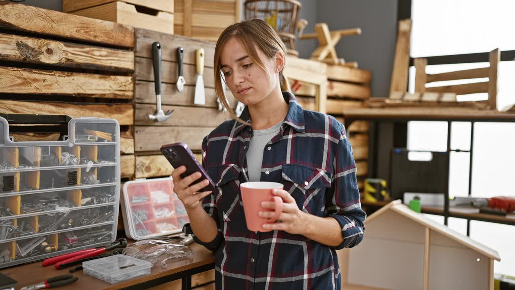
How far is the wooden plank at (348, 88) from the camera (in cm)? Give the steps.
Edge pixels: (327, 88), (370, 92)
Actual size ≈ 34.2 cm
Size in pixels = √((370 − 327)² + (92 − 88)²) = 43 px
Focal length ≈ 440 px
Distance = focal length × actual size ÷ size in pixels = 440 × 34.2 ÷ 43 = 350.0 cm
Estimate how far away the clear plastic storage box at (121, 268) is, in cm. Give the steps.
Edge pixels: (89, 275), (150, 262)
Actual size ≈ 19.0 cm
Size in pixels = √((150 − 89)² + (275 − 262)²) = 62 px
Distance = focal length × actual size ÷ size in pixels = 440 × 19.0 ÷ 62 = 134.8 cm
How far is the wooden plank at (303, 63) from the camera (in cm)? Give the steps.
Edge pixels: (285, 63), (326, 66)
Actual size ≈ 28.1 cm
Size in pixels = √((326 − 285)² + (66 − 63)²) = 41 px
Distance = focal length × actual size ÷ size in pixels = 440 × 28.1 ÷ 41 = 301.6 cm
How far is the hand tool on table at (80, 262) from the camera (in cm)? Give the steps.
Edge pixels: (57, 269), (110, 254)
Actual size ≈ 18.1 cm
Size in pixels = √((110 − 57)² + (269 − 254)²) = 55 px
Distance = focal length × actual size ÷ size in pixels = 440 × 18.1 ÷ 55 = 144.8 cm
